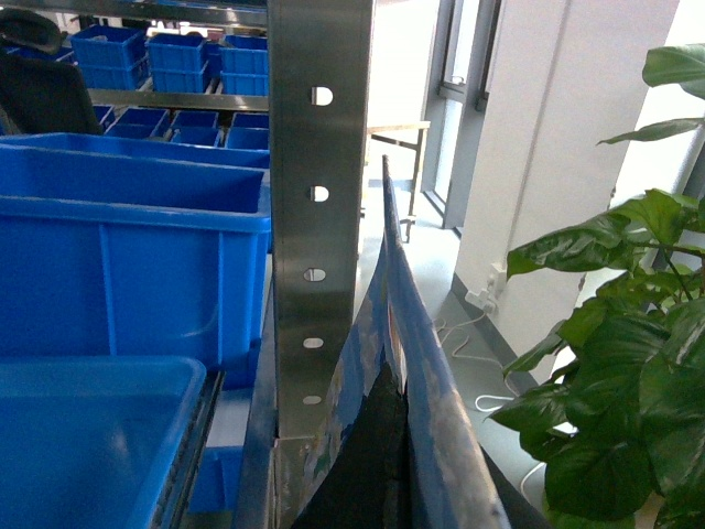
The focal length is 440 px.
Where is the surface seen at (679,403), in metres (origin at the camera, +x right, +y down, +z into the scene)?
(0.491, 0.202, 0.680)

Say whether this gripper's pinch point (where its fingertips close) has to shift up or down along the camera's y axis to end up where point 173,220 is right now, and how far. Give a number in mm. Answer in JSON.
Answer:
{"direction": "up", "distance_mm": 68}

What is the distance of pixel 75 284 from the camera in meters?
0.39

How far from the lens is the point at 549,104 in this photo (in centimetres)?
128.4

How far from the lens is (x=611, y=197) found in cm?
113.3

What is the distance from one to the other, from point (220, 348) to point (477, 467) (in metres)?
0.42

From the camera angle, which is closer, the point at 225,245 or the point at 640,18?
the point at 225,245

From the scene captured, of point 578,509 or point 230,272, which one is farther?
point 578,509

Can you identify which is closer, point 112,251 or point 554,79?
point 112,251

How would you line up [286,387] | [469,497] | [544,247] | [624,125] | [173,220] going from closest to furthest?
1. [469,497]
2. [286,387]
3. [173,220]
4. [544,247]
5. [624,125]

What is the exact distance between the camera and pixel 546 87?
50.68 inches

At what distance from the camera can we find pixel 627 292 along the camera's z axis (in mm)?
918

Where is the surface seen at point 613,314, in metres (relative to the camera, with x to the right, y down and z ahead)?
(0.492, 0.081, 0.861)

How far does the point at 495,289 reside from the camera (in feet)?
5.23

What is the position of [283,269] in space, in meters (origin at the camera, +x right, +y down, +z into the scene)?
(-0.045, -0.002, 0.255)

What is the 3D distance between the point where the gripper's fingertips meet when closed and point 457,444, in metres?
0.04

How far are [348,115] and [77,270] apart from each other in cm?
29.6

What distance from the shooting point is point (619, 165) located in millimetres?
1098

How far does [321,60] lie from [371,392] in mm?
179

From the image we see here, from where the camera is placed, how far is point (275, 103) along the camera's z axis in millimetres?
218

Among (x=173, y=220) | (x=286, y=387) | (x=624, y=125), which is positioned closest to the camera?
(x=286, y=387)

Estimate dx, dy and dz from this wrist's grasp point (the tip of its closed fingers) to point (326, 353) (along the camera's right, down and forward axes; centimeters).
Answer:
(-3.1, 2.8, 18.3)

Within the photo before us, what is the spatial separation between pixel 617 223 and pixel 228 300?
775 mm

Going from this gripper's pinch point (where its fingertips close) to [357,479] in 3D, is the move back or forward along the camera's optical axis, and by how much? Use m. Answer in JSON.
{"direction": "back", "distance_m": 0.036}

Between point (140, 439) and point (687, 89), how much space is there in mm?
923

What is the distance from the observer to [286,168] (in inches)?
9.09
